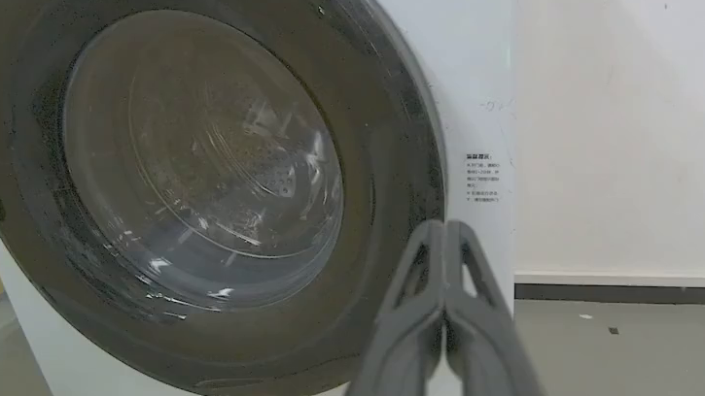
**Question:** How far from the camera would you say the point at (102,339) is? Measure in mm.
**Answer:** The point at (102,339) has a depth from the camera of 579 millimeters.

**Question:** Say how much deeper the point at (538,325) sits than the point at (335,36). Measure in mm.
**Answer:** The point at (538,325) sits deeper in the scene than the point at (335,36), by 555 millimeters.

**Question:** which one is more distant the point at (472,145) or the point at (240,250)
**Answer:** Of the point at (472,145) and the point at (240,250), the camera is farther from the point at (240,250).

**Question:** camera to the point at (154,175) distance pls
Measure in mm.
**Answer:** The image puts the point at (154,175) at a depth of 584 millimeters.

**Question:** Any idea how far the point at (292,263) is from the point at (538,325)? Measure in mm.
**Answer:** A string stretched from the point at (292,263) to the point at (538,325) would measure 622 millimeters.

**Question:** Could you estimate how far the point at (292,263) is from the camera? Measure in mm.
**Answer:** Relative to the camera, the point at (292,263) sits at a depth of 557 millimeters.

